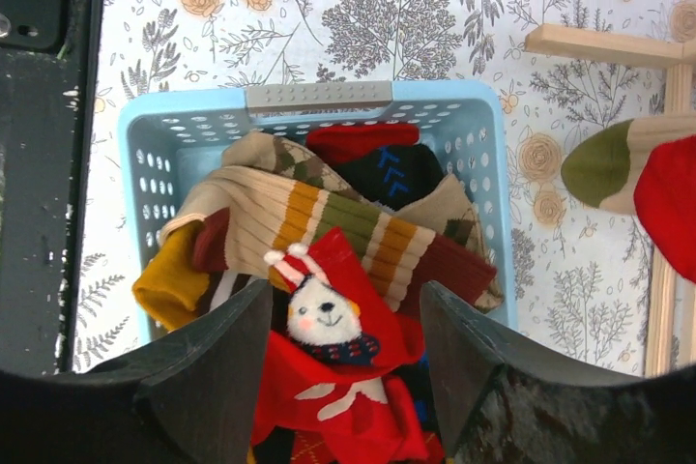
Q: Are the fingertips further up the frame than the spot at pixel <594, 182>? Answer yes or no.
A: no
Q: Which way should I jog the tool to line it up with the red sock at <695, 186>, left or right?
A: right
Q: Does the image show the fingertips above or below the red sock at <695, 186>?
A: below
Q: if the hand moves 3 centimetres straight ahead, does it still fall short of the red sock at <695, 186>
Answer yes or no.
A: yes
